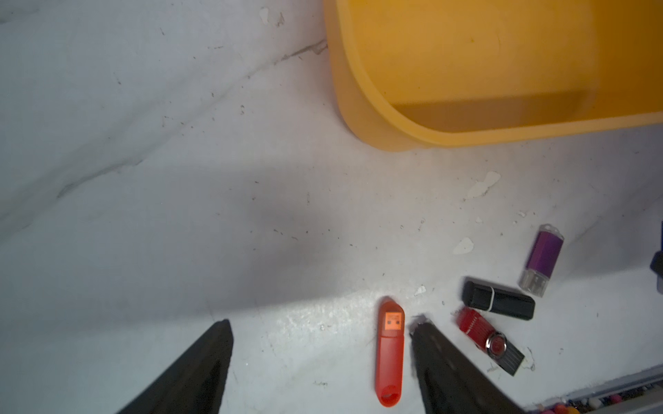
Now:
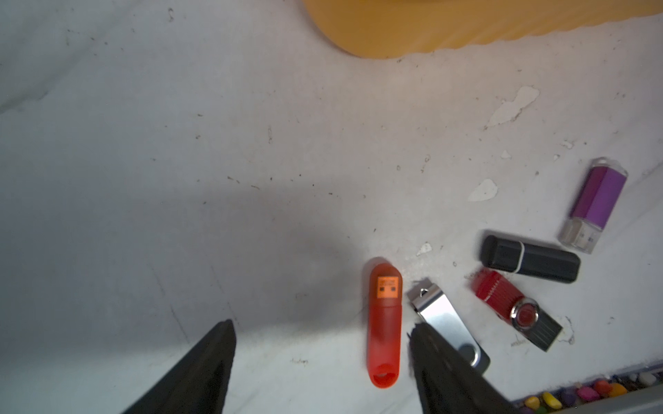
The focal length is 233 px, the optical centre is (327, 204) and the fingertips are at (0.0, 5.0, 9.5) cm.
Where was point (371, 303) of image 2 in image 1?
[379, 334]
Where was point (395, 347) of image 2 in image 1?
[398, 371]
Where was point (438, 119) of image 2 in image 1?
[430, 192]
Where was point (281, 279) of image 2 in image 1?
[309, 312]
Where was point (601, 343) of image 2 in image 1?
[555, 370]
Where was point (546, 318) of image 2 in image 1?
[513, 349]
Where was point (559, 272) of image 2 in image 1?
[520, 311]
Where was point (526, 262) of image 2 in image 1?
[496, 302]
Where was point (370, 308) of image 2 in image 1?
[378, 338]
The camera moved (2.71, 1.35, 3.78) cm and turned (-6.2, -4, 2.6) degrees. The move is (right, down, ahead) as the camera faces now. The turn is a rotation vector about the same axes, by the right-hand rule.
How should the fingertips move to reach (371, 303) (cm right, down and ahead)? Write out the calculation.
Same point in image 1: (379, 334)
Lens distortion: small
Corrected for the turn = (379, 334) rotated by (6.2, 4, -2.6) degrees = (398, 302)
Disparity in x = 398 - 371 = 27 px
Pixels from centre = 398 - 327 = 71 px
Depth = (focal length × move right - pixels from centre × move ahead) / disparity = (233 × 2.71 - 71 × 3.78) / 27 = (631.43 - 268.38) / 27 = 363.05 / 27 = 13.4 cm
Right of the camera ≈ 2.5 cm
Down from the camera ≈ 5.4 cm
From the fingertips = (right, down, depth) - fingertips = (2.5, 5.4, 13.4) - (0.0, 5.0, 9.5) = (2.5, 0.4, 3.9) cm
Is that point where the fingertips would close? no
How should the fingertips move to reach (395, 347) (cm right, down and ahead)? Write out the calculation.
Same point in image 1: (398, 371)
Lens distortion: small
Corrected for the turn = (398, 371) rotated by (6.2, 4, -2.6) degrees = (417, 335)
Disparity in x = 417 - 395 = 22 px
Pixels from centre = 417 - 327 = 90 px
Depth = (focal length × move right - pixels from centre × move ahead) / disparity = (233 × 2.71 - 90 × 3.78) / 22 = (631.43 - 340.2) / 22 = 291.23 / 22 = 13.2 cm
Right of the camera ≈ 3.9 cm
Down from the camera ≈ 7.6 cm
From the fingertips = (right, down, depth) - fingertips = (3.9, 7.6, 13.2) - (0.0, 5.0, 9.5) = (3.9, 2.6, 3.7) cm
Is that point where the fingertips would close? no
